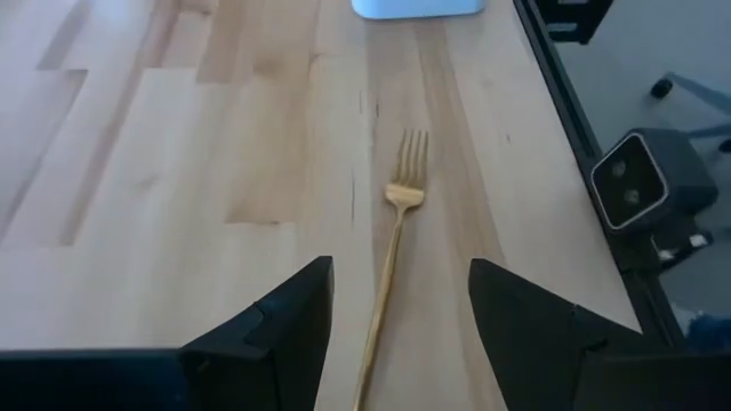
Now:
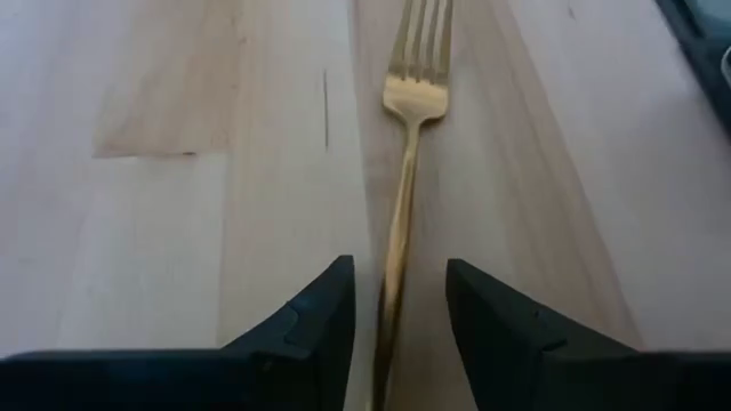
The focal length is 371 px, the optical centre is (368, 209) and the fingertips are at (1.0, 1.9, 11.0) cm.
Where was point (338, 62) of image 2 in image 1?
[361, 170]
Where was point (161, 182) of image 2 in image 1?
[260, 238]
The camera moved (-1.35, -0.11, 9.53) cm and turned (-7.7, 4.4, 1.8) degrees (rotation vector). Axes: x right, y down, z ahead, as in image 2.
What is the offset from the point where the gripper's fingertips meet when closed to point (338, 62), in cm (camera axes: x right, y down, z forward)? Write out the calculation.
Match in image 1: (361, 170)
Lens distortion: small
Corrected for the turn = (361, 170) rotated by (7.7, -4.4, -1.8) degrees = (330, 119)
Shift in y = 119 − 62 = 57 px
Pixels from centre = 119 − 209 = -90 px
Depth = (focal length × move down − pixels from centre × move ahead) / shift = (371 × (-0.11) − (-90) × 9.53) / 57 = (-40.81 − (-857.7)) / 57 = 816.89 / 57 = 14.3 cm
Right of the camera = (x − centre x) × depth / focal length = (338 − 368) × 14.3 / 371 = -1.2 cm
Down from the camera = (y − centre y) × depth / focal length = (62 − 209) × 14.3 / 371 = -5.7 cm
From the fingertips = (right, down, depth) − fingertips = (-1.2, -5.7, 14.3) − (1.0, 1.9, 11.0) = (-2.2, -7.6, 3.3) cm
Between the fingers? no
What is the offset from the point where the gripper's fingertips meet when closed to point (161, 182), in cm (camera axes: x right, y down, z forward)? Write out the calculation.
Match in image 1: (260, 238)
Lens distortion: small
Corrected for the turn = (260, 238) rotated by (7.7, -4.4, -1.8) degrees = (229, 192)
Shift in x = 229 − 161 = 68 px
Pixels from centre = 229 − 368 = -139 px
Depth = (focal length × move right − pixels from centre × move ahead) / shift = (371 × (-1.35) − (-139) × 9.53) / 68 = (-500.85 − (-1324.67)) / 68 = 823.82 / 68 = 12.1 cm
Right of the camera = (x − centre x) × depth / focal length = (161 − 368) × 12.1 / 371 = -6.8 cm
Down from the camera = (y − centre y) × depth / focal length = (182 − 209) × 12.1 / 371 = -0.9 cm
From the fingertips = (right, down, depth) − fingertips = (-6.8, -0.9, 12.1) − (1.0, 1.9, 11.0) = (-7.8, -2.8, 1.1) cm
Between the fingers? no
